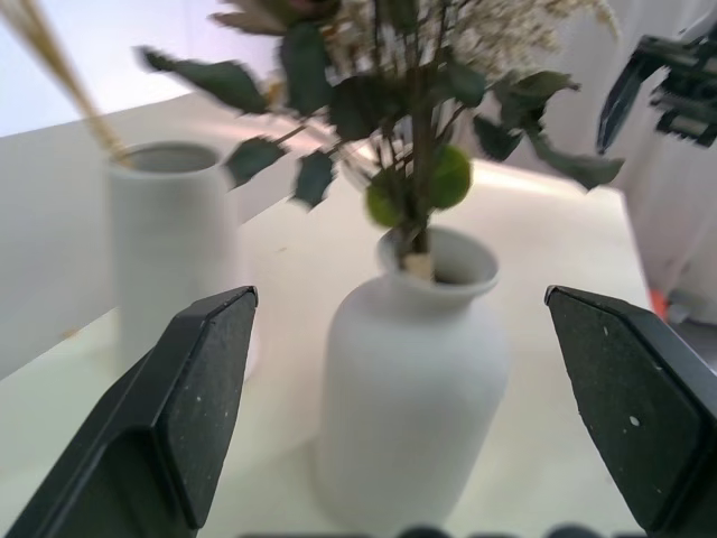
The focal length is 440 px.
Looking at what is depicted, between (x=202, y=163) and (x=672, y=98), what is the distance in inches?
11.35

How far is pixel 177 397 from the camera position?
6.2cm

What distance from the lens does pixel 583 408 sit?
8.9 centimetres

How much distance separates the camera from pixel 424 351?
158 mm

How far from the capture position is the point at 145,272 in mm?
211

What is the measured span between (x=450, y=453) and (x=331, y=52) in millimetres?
151

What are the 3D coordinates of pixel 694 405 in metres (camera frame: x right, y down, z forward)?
(0.046, 0.018, 0.060)

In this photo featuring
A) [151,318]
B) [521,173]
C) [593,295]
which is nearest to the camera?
[593,295]

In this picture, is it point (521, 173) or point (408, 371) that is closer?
point (408, 371)

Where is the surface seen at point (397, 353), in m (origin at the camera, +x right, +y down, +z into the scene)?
(0.014, 0.030, 0.162)

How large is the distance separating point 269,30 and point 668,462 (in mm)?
163

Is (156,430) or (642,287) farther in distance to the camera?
(642,287)

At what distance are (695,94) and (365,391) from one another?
0.274m

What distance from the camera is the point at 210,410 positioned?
72 mm

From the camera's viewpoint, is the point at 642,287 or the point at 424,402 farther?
the point at 642,287

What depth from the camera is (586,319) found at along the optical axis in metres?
0.086

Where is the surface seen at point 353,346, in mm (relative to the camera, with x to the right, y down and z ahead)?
(-2, 29, 174)

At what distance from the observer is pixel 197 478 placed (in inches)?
2.64

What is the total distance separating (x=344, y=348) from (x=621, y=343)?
4.54 inches

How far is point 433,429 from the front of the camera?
0.533 ft

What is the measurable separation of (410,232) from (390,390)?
6.0 cm

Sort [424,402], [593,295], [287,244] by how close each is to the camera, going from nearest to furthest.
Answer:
[593,295]
[424,402]
[287,244]

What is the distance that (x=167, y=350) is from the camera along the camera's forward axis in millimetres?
69
